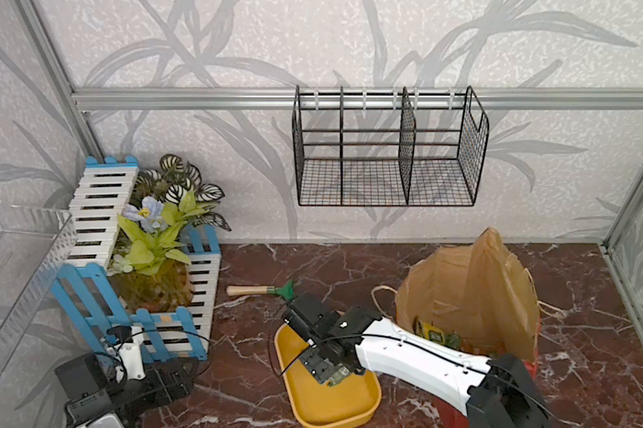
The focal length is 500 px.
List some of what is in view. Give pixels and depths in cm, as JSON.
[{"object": "potted artificial plant", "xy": [155, 270], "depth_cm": 92.3}, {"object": "black wire basket", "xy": [349, 147], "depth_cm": 107.5}, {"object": "small green rake", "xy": [288, 291], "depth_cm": 116.1}]
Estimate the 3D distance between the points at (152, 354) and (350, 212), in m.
0.55
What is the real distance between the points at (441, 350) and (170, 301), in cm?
67.4
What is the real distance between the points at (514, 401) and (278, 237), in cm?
80.1
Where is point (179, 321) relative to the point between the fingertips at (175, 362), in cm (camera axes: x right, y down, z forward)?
0.0, -7.2, 2.1
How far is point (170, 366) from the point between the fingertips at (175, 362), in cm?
9.3
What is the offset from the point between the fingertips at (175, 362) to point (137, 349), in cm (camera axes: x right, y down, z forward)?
-3.0, -3.5, -9.0
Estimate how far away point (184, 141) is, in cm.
105.7
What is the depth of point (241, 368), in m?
1.02
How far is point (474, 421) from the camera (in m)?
0.57
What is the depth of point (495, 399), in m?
0.56
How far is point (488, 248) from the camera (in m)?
0.93
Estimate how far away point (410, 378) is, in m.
0.65
